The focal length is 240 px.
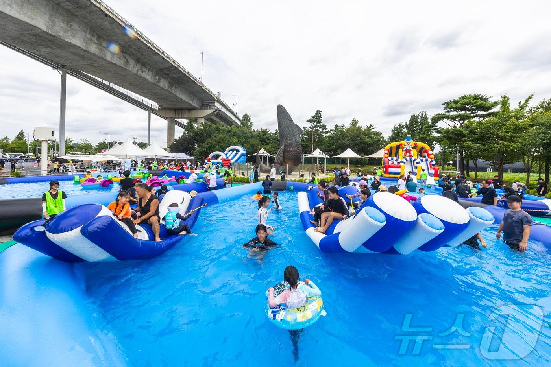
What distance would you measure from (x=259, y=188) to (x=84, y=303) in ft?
34.3

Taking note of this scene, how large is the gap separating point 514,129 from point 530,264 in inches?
656

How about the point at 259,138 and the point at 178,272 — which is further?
the point at 259,138

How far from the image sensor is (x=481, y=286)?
3.87 m

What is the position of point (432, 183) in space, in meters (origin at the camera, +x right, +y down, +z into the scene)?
(10.87, -0.03, 16.25)

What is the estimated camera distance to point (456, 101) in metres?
21.9

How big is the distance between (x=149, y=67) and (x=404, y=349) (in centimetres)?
3422

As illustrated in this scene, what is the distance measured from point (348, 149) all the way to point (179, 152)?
27.4 meters

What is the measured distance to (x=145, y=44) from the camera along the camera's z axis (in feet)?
77.7

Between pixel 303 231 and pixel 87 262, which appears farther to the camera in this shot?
pixel 303 231

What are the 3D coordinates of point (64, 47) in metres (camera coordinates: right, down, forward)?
(-18.44, -11.86, 20.53)

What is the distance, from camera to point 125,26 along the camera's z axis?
813 inches

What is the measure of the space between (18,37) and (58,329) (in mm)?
28570

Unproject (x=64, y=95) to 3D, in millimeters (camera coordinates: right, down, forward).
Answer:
(-24543, -10201, 27328)

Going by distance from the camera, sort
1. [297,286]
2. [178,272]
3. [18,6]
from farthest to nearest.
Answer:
[18,6], [178,272], [297,286]

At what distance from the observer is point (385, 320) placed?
3111 millimetres

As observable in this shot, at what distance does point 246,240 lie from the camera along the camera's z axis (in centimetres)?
575

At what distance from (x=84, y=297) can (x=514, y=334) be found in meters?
5.48

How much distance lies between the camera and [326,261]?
15.6 feet

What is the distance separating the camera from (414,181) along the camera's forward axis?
13367 millimetres

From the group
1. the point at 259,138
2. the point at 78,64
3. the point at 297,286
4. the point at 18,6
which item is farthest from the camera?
the point at 259,138

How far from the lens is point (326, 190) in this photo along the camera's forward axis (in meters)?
6.42
